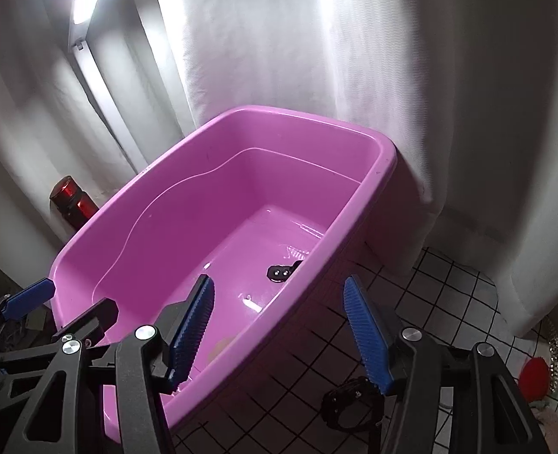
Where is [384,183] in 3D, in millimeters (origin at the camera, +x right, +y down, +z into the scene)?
(89, -36, 210)

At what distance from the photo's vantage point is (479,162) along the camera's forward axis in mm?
222

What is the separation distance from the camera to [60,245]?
48.6cm

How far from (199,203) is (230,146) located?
0.10m

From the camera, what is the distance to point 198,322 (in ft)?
0.31

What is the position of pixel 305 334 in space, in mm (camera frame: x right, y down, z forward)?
(34, 138, 321)

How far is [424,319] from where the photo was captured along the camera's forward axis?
11.64 inches

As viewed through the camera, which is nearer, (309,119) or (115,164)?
(309,119)

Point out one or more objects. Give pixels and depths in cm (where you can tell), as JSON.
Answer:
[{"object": "dark grid", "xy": [428, 292], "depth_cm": 31.6}, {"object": "black bracelet", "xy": [349, 403]}, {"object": "pink plastic tub", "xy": [384, 160], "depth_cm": 21.8}, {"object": "black patterned strap", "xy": [280, 272], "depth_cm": 37.7}, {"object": "red bottle", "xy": [73, 201], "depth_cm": 38.9}]

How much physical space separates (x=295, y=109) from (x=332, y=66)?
0.10 m

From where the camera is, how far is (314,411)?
0.26m

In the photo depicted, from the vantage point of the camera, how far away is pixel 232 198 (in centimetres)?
41.2

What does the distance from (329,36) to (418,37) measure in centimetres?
12.0

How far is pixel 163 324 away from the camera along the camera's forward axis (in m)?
0.08

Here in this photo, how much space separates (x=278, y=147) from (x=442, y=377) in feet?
1.10

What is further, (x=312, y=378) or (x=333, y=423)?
(x=312, y=378)

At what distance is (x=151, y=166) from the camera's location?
300mm
